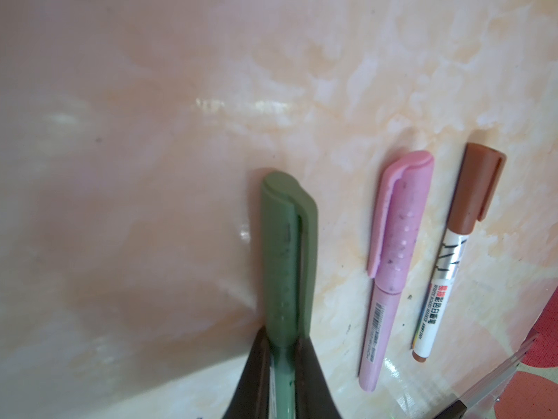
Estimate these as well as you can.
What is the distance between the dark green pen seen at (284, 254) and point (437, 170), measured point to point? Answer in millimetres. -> 84 mm.
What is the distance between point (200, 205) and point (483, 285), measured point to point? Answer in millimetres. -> 233 mm.
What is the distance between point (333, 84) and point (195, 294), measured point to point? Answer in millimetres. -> 73 mm.
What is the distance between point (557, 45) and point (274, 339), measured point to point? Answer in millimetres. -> 179 mm.
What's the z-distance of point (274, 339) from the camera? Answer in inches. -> 3.3 in.
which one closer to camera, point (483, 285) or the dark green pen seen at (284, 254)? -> The dark green pen seen at (284, 254).
